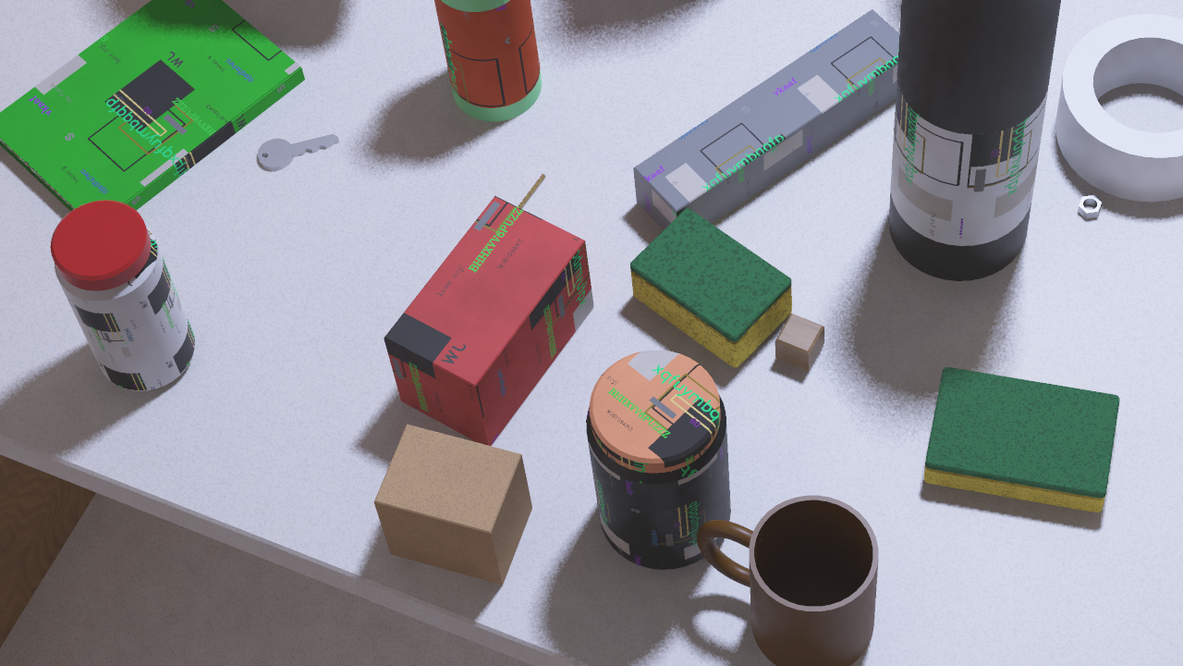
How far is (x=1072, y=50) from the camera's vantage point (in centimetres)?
154.0

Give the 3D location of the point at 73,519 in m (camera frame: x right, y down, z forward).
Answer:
(-0.494, 0.178, 2.290)

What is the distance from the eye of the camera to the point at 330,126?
5.288 feet

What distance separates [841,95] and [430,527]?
39.9 cm

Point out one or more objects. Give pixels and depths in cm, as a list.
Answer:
- box (454, 503): 137.7 cm
- jar (658, 457): 131.0 cm

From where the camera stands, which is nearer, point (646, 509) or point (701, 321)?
point (646, 509)

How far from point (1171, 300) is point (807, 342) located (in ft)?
0.758

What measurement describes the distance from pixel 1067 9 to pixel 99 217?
65.9cm

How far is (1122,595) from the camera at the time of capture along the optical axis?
1.392 metres

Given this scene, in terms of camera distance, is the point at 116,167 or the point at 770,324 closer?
the point at 770,324

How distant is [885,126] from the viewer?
1.579 m

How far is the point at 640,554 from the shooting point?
1404mm

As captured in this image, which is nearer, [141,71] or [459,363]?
[459,363]

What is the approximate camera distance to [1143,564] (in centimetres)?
140.1

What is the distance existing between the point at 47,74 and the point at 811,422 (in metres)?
0.589

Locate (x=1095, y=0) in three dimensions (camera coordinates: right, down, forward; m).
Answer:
(0.340, -0.224, 1.621)

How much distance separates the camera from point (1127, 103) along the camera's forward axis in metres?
1.575

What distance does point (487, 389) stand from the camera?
142.7cm
